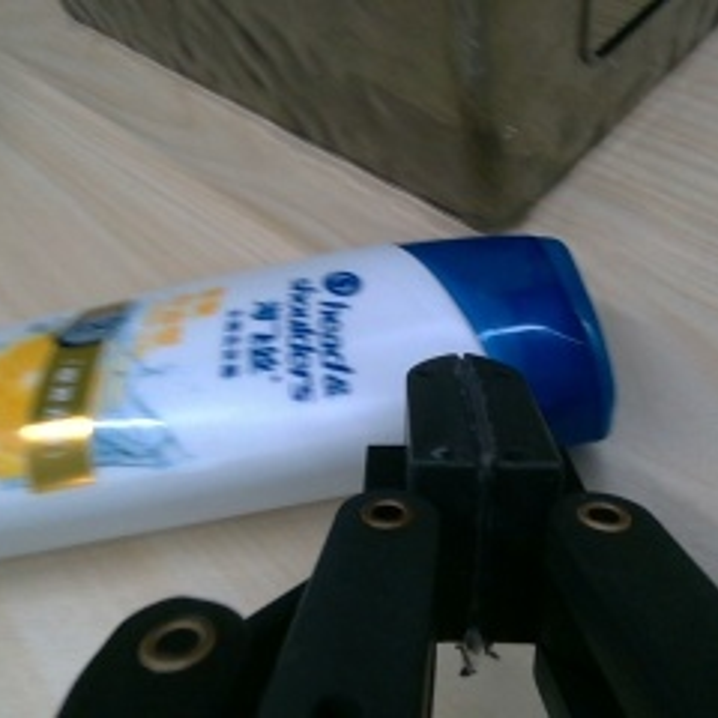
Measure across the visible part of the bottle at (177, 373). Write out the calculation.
Actual size ≈ 5.0 cm
Edges: (160, 293), (208, 518)
Size in the image = √((208 - 160)² + (518 - 293)²) = 230 px
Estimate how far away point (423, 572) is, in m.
0.061
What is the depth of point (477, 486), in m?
0.074
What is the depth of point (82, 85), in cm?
26.3
